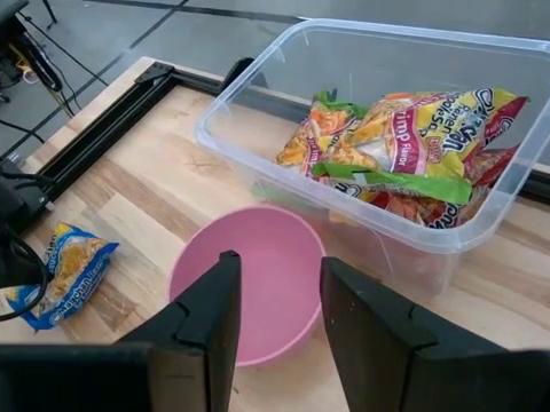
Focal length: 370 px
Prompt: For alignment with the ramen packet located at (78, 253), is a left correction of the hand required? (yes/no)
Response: Yes.

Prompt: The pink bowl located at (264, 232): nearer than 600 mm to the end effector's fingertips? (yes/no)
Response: Yes.

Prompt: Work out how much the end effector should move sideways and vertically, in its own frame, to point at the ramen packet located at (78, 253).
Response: Left 22.6 cm; down 16.6 cm.

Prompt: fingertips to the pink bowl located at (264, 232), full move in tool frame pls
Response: Right 0.5 cm; down 10.1 cm; forward 24.9 cm.

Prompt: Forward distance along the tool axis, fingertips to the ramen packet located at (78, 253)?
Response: About 32.6 cm.

